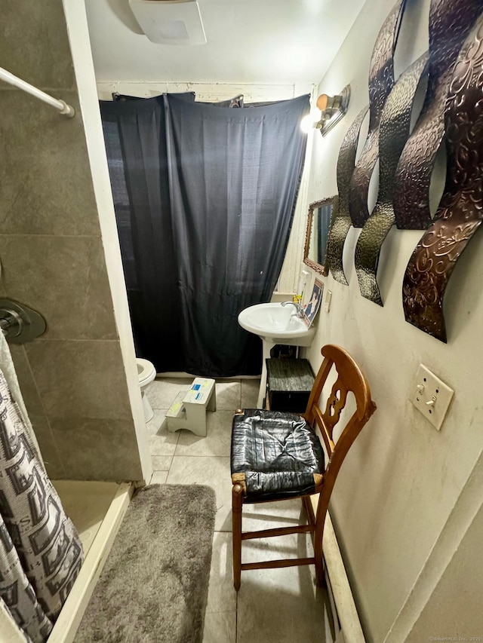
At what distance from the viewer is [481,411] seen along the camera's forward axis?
0.49m

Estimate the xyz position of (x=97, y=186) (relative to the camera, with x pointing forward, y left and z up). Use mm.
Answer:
(868, 513, 482)

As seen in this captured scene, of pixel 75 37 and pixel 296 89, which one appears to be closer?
pixel 75 37

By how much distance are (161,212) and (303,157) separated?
1.16 meters

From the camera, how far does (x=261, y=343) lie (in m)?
2.22

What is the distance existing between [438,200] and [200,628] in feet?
5.28

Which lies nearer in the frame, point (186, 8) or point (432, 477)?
point (432, 477)

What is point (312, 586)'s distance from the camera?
1.02 meters

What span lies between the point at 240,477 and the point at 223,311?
56.1 inches

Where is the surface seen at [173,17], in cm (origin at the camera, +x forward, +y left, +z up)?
(116, 33, 145)

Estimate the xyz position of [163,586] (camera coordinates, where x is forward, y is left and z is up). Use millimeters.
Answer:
(1001, 322, -1091)

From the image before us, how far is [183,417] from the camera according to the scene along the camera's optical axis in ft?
5.71

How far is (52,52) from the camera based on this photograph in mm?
729

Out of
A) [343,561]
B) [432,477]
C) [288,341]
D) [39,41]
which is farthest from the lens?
[288,341]

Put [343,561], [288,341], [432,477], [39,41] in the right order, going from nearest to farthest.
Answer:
[432,477]
[39,41]
[343,561]
[288,341]

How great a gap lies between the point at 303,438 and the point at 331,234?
97 cm

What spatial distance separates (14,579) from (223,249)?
6.30ft

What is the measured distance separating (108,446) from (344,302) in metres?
1.38

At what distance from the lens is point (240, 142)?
177cm

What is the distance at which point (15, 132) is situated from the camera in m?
0.79

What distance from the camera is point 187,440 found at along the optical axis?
1.72 meters

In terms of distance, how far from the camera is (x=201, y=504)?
4.29 ft

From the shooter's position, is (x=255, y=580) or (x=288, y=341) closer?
(x=255, y=580)
